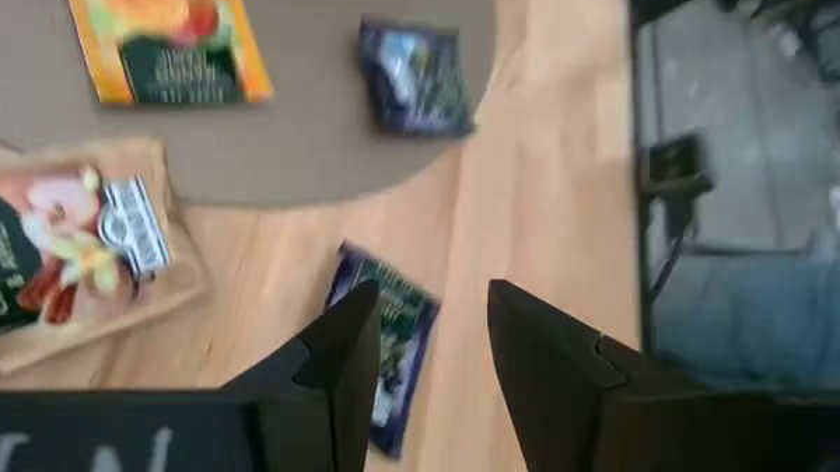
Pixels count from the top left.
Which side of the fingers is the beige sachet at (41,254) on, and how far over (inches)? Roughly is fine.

5 inches left

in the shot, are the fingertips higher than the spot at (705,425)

yes

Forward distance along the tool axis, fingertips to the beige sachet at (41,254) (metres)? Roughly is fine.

0.03 metres

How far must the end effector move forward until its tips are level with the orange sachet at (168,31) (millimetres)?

97 millimetres

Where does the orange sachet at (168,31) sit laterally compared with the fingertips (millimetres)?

101 millimetres left

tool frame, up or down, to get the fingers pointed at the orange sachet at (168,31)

up

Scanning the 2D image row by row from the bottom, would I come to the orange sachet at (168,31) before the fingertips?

no

